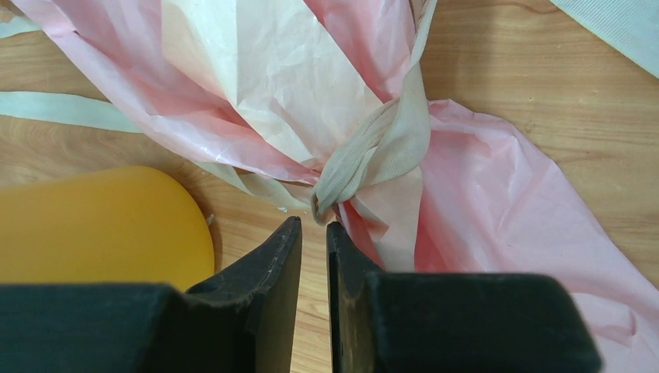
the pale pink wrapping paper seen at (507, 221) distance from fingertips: 0.095 m
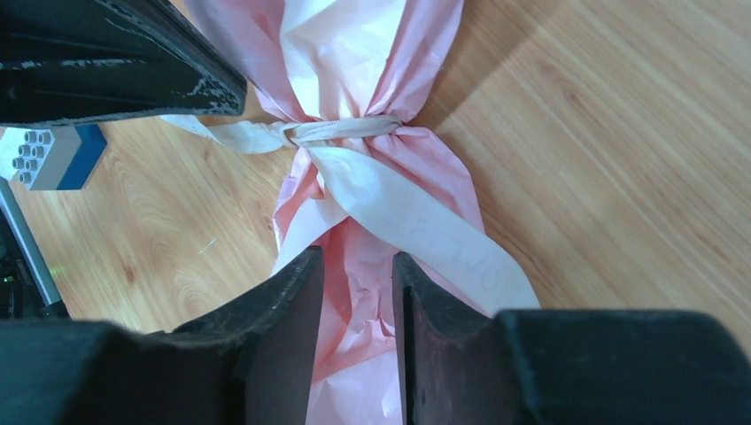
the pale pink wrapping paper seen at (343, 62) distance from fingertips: 0.078 m
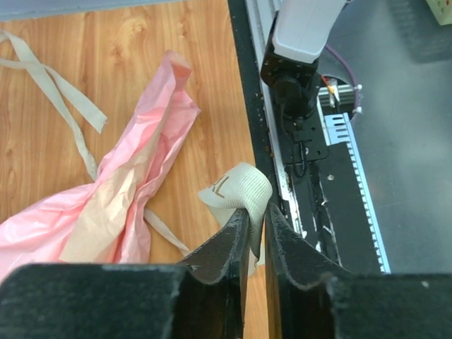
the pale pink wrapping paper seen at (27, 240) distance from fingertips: 0.358 m
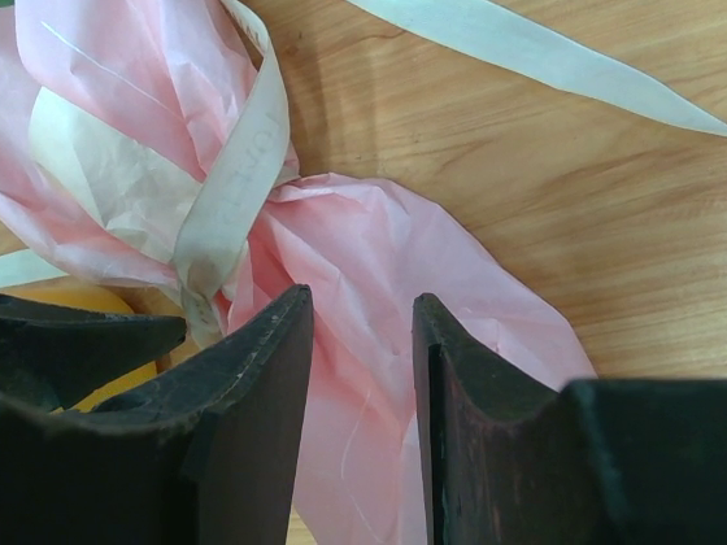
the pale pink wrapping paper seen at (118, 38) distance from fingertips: 0.187 m
